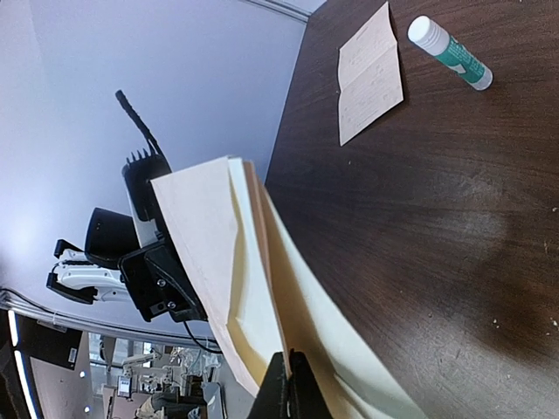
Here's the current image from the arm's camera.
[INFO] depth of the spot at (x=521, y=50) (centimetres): 16.8
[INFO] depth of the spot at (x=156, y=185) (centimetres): 16.7
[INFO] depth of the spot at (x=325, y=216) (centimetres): 43.4
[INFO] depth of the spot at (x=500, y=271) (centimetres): 17.4
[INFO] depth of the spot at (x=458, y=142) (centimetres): 23.2
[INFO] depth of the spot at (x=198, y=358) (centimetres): 99.7
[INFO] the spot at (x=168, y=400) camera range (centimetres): 271.6
